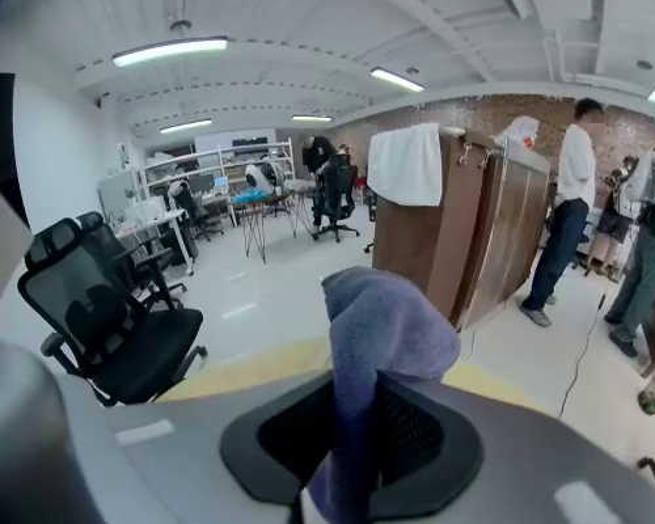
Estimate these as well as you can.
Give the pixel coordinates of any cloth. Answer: x=377, y=338
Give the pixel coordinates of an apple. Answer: No apple in view, so I can't say.
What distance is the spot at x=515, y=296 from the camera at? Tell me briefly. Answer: Roughly 1.16 m from the viewpoint.
